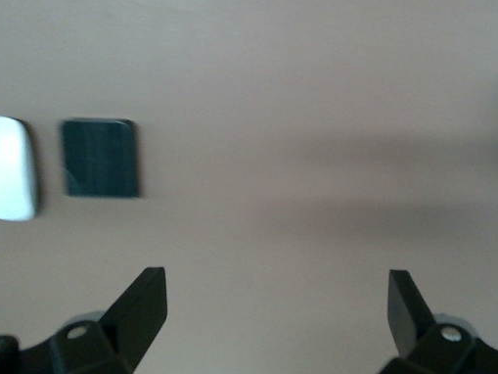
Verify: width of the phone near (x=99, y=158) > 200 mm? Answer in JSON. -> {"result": false}
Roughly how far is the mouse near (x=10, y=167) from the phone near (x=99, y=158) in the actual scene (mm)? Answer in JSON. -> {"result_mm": 92}
